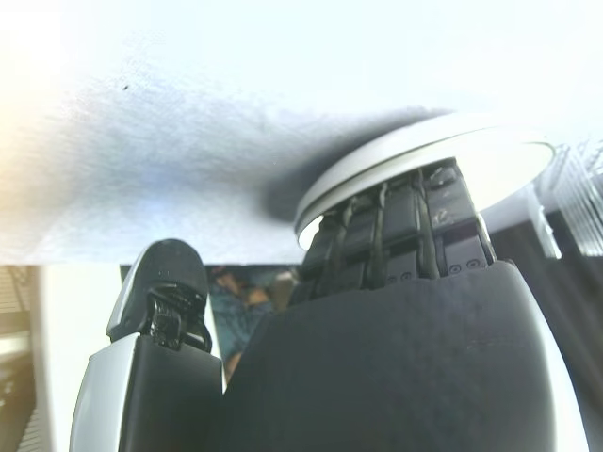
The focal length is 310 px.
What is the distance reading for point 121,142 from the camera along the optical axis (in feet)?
0.48

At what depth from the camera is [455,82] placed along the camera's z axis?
0.17 meters

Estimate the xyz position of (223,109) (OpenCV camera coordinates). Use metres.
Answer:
(-0.046, -0.061, 0.144)

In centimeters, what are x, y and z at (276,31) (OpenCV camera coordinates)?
(-1.7, -7.7, 11.3)

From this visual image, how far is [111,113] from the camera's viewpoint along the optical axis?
5.04 inches

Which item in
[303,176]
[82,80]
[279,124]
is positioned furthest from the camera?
[303,176]

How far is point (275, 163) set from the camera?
199mm

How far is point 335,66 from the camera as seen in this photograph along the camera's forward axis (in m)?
0.14

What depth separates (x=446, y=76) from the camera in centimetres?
16.2

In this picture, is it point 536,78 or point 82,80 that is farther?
point 536,78

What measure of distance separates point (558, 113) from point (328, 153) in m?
0.18

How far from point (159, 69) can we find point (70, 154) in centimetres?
6.9

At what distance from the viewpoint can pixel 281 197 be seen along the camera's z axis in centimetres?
25.1

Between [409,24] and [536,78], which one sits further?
[536,78]

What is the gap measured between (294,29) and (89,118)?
0.09 meters

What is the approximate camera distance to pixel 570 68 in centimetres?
18.0

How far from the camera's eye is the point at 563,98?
21.0 centimetres

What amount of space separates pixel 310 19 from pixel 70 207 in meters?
0.17

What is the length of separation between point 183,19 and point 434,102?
13.6 centimetres

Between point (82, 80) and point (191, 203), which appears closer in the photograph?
point (82, 80)

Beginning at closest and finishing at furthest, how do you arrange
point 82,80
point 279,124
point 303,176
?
point 82,80 → point 279,124 → point 303,176

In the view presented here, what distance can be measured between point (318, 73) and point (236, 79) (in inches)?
1.42

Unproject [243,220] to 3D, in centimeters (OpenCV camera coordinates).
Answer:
(-7.1, -1.8, 27.7)
